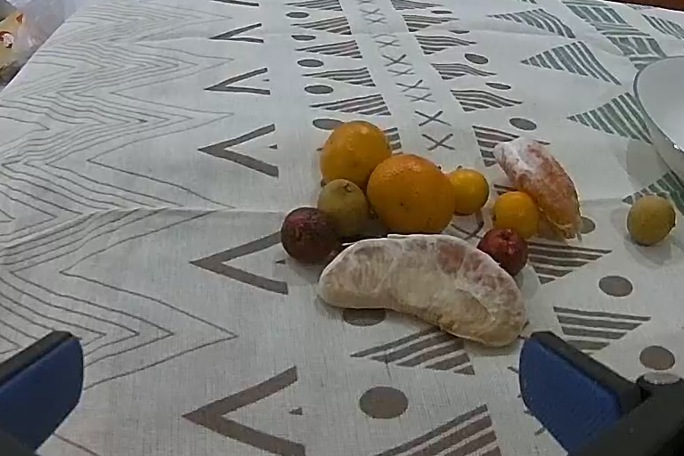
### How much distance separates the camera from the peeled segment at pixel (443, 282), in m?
0.275 m

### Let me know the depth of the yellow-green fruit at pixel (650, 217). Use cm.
30.9 cm

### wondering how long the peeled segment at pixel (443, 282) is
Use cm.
8.3 cm

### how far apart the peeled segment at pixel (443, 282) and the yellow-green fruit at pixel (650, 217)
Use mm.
126 mm

